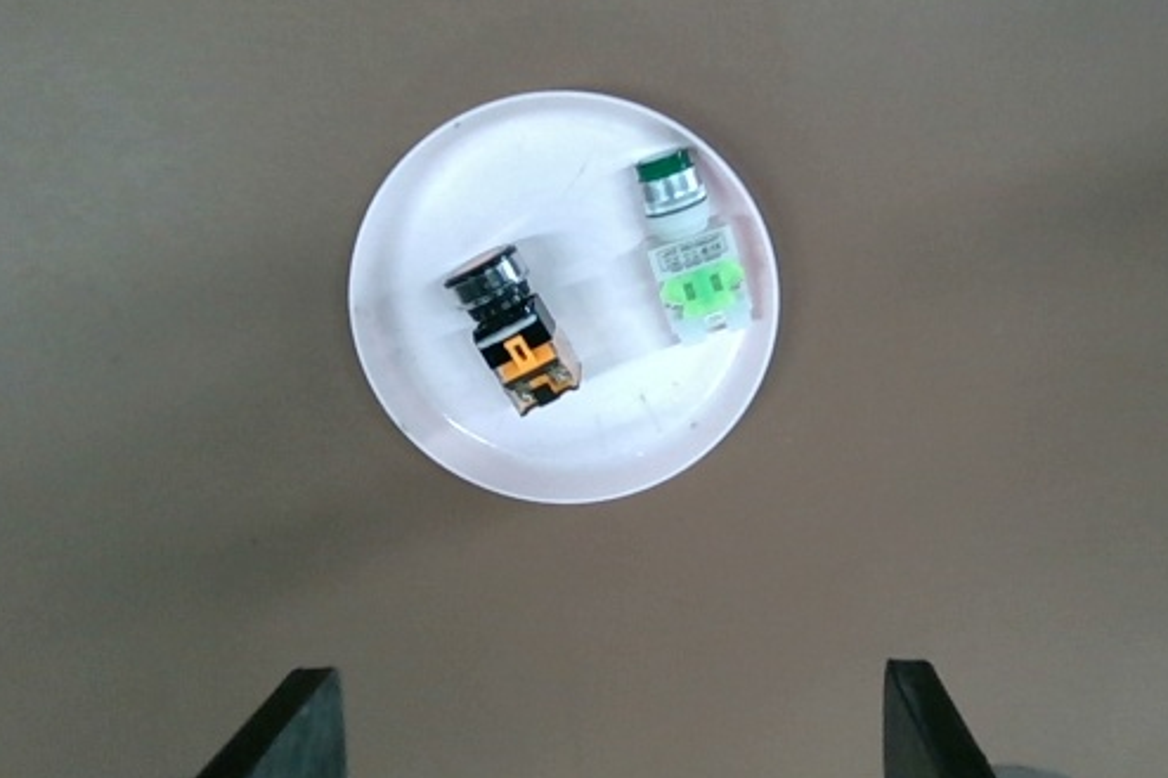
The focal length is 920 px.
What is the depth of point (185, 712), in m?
0.46
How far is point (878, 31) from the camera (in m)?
0.39
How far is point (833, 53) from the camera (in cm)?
39.1
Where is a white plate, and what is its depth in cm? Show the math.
Location: (530, 169)
Edge pixels: (351, 297), (779, 297)
Size in pixels = 779 - 351 = 428 px
Physical size ~ 18.7 cm
Depth = focal length * physical size / size in pixels = 920 * 18.7 / 428 = 40.2 cm
